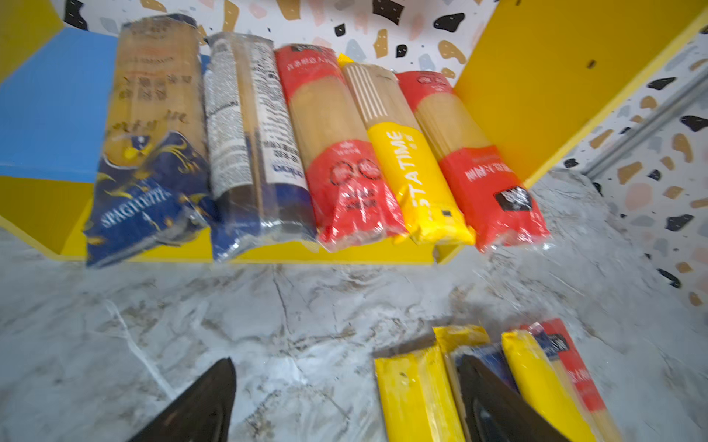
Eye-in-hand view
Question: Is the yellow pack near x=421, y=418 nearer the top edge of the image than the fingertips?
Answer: No

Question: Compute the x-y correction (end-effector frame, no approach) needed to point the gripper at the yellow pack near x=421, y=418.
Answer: Right 7.9 centimeters; down 19.7 centimeters

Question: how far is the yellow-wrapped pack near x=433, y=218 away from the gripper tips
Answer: About 14.6 centimeters

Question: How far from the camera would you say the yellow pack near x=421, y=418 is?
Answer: About 26.4 centimeters

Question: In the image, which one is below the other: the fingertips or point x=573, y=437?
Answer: Point x=573, y=437

